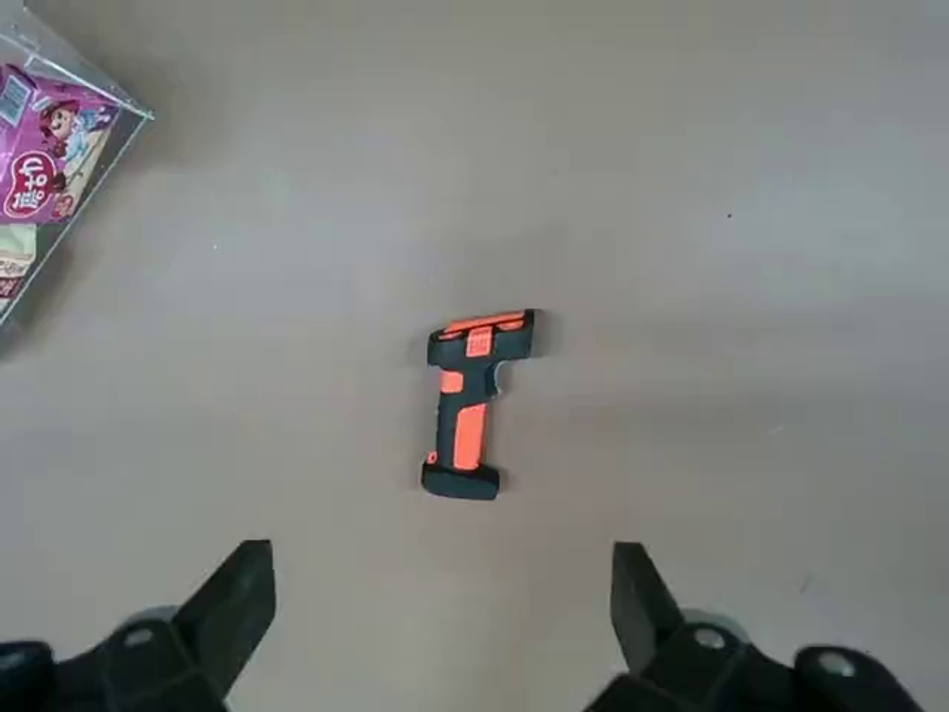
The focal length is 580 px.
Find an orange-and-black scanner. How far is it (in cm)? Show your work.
Pixel: (470, 401)
Endpoints: (473, 499), (482, 316)
Span in the image = √((482 − 473)² + (499 − 316)²) = 183 px
Actual span ≈ 18.4 cm
Depth = focal length × actual span / span in the image = 580 × 18.4 / 183 = 58.3 cm
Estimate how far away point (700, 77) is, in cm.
53.8
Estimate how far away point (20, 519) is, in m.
0.633
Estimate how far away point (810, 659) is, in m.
0.091
